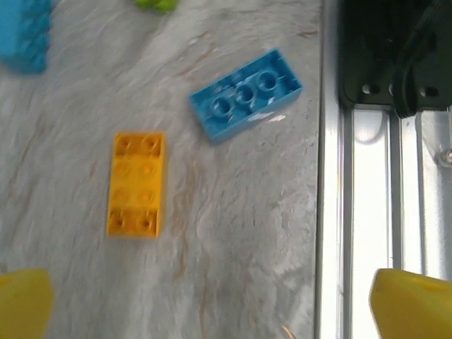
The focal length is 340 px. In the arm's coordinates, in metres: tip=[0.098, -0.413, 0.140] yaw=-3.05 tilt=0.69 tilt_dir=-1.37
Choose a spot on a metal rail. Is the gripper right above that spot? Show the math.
Metal rail: at (391, 212)
Where the gripper would land: (228, 263)
Error right in the picture ≈ 0.101 m
Error up in the picture ≈ 0.030 m
Picture right, in the arm's axes = (cos(yaw), sin(yaw)) = (cos(-3.05), sin(-3.05)) = (-0.996, -0.091)
Picture up, in the arm's axes = (-sin(yaw), cos(yaw)) = (0.091, -0.996)
Move = error right × picture right + error up × picture up = 0.101 × (-0.996, -0.091) + 0.030 × (0.091, -0.996) = (-0.098, -0.039) m
Goal = tip + move = (0.098, -0.413) + (-0.098, -0.039) = (0.000, -0.452) m
Length of the move = √((-0.098)² + (-0.039)²) = 0.105 m
Lined up (within 0.02 m)? 0.105 ≥ 0.02, so no
